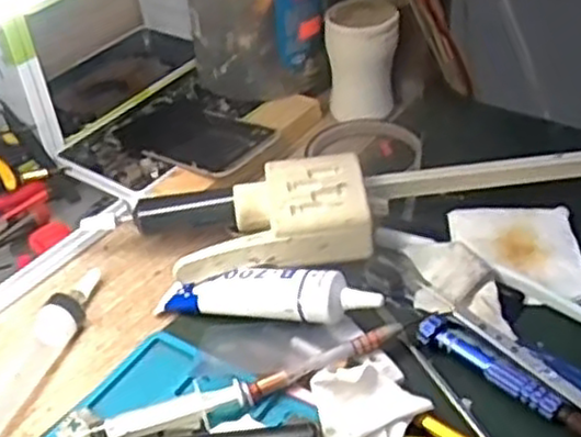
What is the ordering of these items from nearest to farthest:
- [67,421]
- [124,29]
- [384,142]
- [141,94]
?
[67,421] < [384,142] < [141,94] < [124,29]

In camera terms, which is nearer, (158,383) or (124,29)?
(158,383)

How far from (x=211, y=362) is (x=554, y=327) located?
0.195 m

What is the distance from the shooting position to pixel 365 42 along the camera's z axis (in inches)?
23.37

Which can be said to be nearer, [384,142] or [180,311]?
[180,311]

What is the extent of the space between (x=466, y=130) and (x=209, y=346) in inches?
11.55

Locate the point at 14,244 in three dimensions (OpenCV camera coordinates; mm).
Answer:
(-192, 18, 547)

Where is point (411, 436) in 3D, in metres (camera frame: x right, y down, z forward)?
(0.061, 0.110, 0.398)

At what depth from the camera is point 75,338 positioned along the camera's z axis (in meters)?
0.474

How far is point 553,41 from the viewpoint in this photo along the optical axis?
4.098 ft

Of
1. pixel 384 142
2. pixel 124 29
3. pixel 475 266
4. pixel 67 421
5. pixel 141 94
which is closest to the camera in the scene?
pixel 67 421

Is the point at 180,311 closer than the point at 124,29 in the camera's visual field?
Yes

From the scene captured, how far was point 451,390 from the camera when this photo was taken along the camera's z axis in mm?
420

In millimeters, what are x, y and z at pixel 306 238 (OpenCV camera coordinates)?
(9, 12, 475)

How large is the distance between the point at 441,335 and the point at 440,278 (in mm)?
43

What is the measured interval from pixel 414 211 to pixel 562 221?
94 mm

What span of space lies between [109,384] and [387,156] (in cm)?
27.5

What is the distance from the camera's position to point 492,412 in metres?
0.404

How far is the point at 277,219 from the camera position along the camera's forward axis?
47.7 cm

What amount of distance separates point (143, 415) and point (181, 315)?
0.087m

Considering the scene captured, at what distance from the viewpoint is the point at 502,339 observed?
1.393 ft

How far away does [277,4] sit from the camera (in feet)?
1.961

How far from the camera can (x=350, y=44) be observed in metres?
0.599
